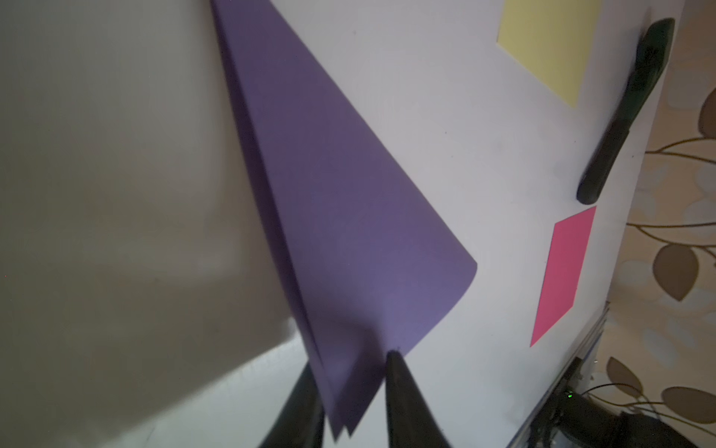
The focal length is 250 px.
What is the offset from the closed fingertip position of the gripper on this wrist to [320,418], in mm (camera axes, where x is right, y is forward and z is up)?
(-12, -16, -8)

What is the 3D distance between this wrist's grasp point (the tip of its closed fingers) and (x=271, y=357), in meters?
0.038

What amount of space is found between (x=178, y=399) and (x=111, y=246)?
56mm

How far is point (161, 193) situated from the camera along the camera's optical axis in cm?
7.2

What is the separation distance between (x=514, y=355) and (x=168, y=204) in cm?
33.3

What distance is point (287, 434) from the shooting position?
6.0cm

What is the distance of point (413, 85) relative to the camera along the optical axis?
0.114 metres

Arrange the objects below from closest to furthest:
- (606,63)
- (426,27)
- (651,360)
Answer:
(426,27)
(606,63)
(651,360)

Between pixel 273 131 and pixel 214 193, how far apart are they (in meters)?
0.027

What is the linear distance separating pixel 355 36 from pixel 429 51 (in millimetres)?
40

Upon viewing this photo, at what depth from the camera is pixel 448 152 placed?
0.137m

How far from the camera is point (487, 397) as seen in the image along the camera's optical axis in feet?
0.827

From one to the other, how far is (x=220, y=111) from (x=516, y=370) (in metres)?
0.360

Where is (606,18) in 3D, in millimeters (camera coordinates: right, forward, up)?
(225, 224, 174)

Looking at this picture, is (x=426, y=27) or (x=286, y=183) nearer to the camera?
(x=286, y=183)

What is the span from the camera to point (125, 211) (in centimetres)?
6.8

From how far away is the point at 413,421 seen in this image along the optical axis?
63mm

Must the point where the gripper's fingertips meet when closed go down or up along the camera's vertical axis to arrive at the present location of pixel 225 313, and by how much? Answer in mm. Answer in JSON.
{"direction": "up", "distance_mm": 20}

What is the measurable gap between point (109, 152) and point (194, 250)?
0.032m

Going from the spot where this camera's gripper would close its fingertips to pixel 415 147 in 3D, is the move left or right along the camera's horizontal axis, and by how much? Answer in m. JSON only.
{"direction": "right", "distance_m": 0.029}

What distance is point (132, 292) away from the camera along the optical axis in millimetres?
74

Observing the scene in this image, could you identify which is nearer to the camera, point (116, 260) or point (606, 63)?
point (116, 260)

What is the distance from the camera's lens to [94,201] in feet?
0.211

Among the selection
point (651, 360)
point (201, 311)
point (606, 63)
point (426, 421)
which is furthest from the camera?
point (651, 360)

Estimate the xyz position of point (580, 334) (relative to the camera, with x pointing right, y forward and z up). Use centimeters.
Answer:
(41.2, 45.8, -19.0)

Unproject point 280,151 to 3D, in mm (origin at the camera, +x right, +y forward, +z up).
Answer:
(-24, 79, 21)
